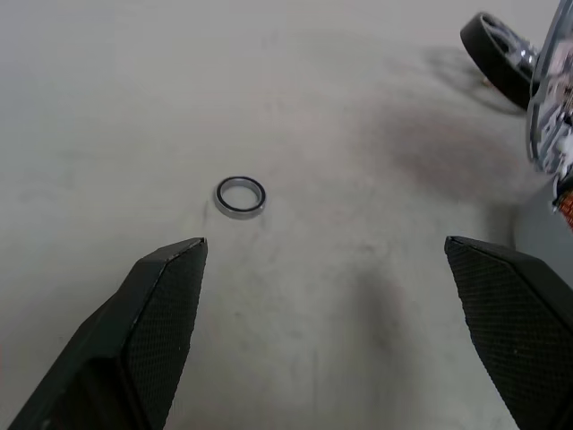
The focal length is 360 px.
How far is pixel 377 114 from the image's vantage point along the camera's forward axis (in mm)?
191

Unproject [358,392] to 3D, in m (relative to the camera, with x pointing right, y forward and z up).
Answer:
(0.021, 0.102, -0.051)

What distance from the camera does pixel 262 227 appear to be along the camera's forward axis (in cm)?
13.3

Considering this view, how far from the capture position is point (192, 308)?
9.4 cm

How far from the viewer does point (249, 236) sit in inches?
5.09

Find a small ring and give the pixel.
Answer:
(240, 195)

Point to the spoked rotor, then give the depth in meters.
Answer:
[496, 58], 0.195 meters

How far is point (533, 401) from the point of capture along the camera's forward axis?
0.064 m

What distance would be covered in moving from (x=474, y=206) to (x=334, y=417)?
0.110 m

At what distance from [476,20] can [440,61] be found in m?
0.041

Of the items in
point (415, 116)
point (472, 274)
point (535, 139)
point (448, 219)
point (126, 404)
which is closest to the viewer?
point (126, 404)

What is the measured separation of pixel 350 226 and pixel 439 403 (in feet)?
0.221

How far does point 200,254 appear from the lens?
0.103 m

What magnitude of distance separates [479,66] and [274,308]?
0.620ft

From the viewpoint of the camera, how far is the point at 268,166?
154 mm

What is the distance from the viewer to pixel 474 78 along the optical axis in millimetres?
239

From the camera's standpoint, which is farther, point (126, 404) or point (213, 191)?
point (213, 191)

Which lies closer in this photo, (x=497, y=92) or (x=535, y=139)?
(x=535, y=139)

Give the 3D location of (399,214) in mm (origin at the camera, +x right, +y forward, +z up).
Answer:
(48, 147, 1)
